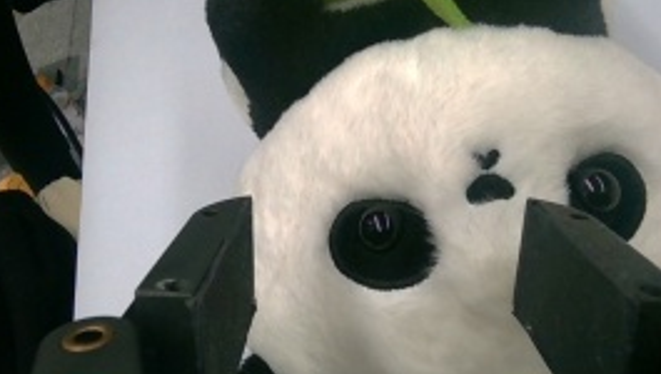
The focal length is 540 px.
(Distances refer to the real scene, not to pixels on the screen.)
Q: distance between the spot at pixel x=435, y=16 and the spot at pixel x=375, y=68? 3 cm.
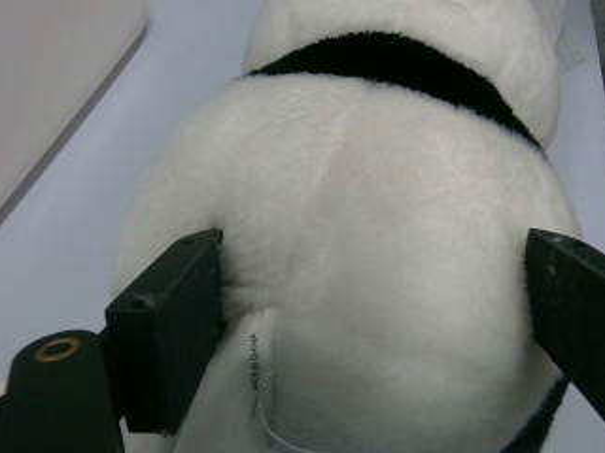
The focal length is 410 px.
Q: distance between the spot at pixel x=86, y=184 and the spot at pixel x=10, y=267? 6 cm.
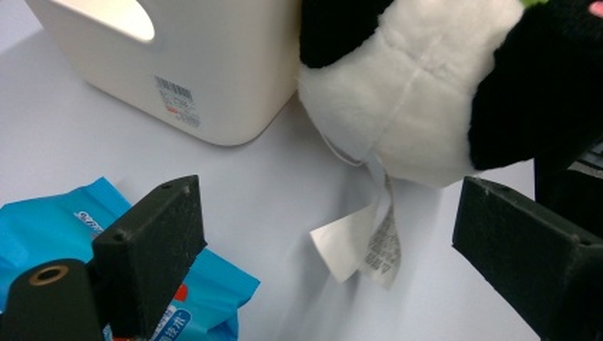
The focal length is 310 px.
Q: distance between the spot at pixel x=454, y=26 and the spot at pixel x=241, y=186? 16 cm.
